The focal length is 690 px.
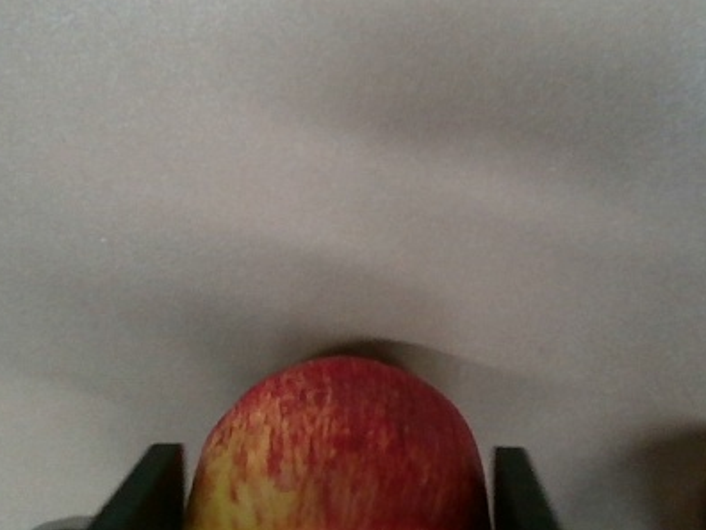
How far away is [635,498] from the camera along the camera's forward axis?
194 mm

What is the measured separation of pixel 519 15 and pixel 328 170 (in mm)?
56

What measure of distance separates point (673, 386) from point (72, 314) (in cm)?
16.1

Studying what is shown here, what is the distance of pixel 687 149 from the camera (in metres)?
0.16

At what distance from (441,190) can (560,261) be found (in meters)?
0.04

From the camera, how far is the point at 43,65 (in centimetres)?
16.3

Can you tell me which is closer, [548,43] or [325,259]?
[548,43]

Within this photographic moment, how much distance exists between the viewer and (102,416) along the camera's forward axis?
0.20 metres

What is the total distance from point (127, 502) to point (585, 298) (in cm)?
11.5

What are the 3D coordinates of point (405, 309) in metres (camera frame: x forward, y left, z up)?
(0.179, -0.014, -0.011)

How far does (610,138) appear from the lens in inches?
6.22

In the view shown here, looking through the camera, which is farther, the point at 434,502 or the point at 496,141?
the point at 496,141

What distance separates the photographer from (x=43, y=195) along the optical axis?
0.575ft

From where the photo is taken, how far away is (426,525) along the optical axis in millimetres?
134

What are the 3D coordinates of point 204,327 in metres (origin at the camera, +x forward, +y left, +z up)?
(0.186, 0.039, -0.016)

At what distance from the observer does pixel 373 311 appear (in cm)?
18.0

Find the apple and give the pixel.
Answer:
(339, 488)

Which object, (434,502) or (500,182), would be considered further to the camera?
(500,182)
